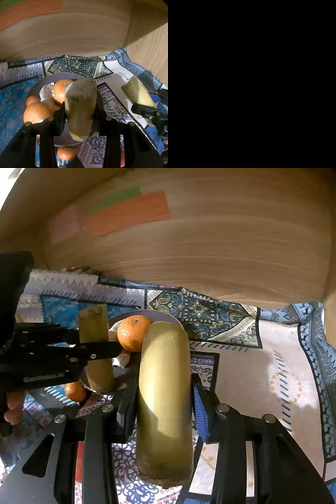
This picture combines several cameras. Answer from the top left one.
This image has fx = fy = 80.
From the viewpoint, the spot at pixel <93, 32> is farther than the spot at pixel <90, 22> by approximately 32 mm.
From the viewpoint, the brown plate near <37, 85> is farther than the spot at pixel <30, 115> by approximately 96 mm.
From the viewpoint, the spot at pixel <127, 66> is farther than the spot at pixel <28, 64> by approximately 153 mm.
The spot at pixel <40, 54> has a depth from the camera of 210 mm.
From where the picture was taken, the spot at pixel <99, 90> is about 225 mm away.
